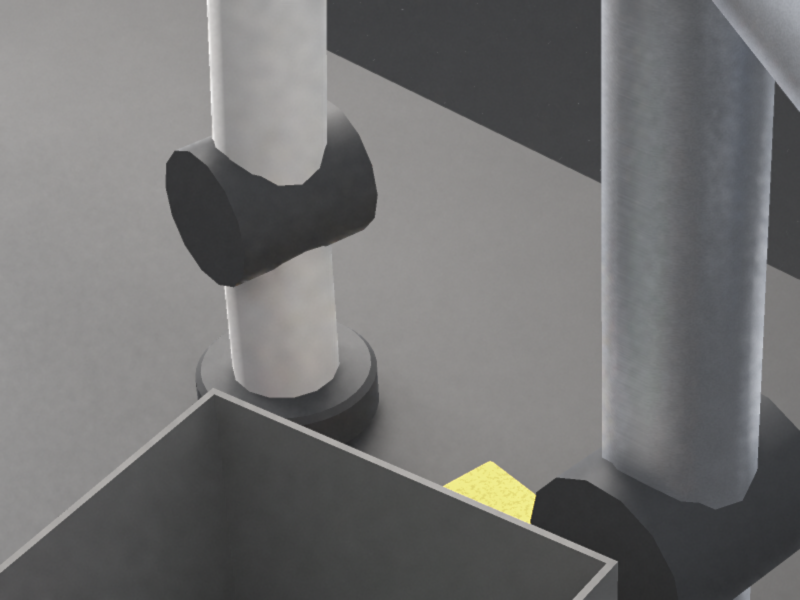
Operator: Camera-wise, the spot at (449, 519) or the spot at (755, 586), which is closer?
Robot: the spot at (449, 519)
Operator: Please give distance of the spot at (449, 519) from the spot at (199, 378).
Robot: 0.42 m
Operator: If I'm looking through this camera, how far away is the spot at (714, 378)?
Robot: 1.30 m
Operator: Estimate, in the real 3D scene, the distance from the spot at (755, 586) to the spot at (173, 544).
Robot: 0.38 m
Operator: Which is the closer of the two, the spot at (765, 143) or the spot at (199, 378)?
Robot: the spot at (765, 143)
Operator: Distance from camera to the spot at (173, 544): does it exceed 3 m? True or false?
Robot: false
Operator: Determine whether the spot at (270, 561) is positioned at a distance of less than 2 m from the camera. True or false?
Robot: true
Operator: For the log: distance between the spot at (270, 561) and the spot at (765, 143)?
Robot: 0.40 m
